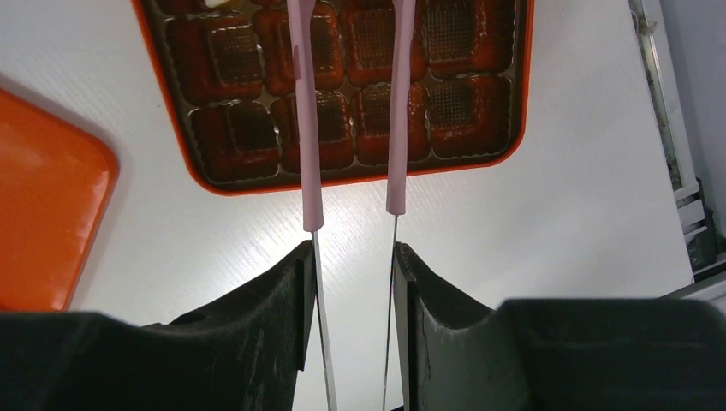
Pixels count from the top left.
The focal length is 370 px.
Question: Which is farther away in this picture, the spot at pixel (639,149) or the spot at pixel (249,300)?
Answer: the spot at pixel (639,149)

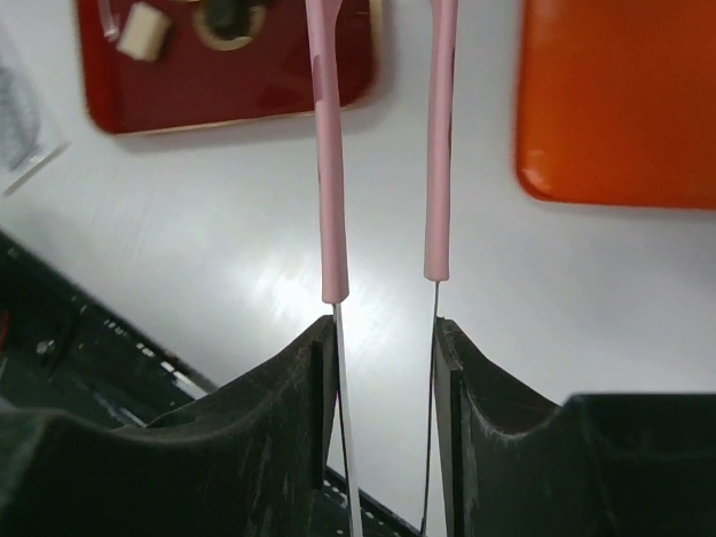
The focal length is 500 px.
Question: Which is farther away in this picture, the spot at pixel (645,68) or the spot at pixel (124,323)?
Answer: the spot at pixel (124,323)

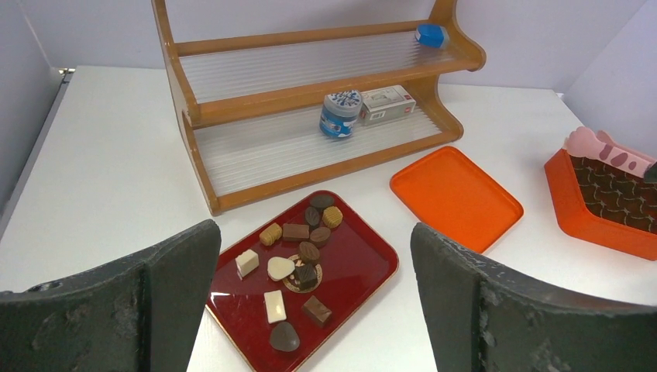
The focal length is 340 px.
Question: Which is farther away in this picture, the spot at pixel (521,77) or the spot at pixel (503,137)?
Answer: the spot at pixel (521,77)

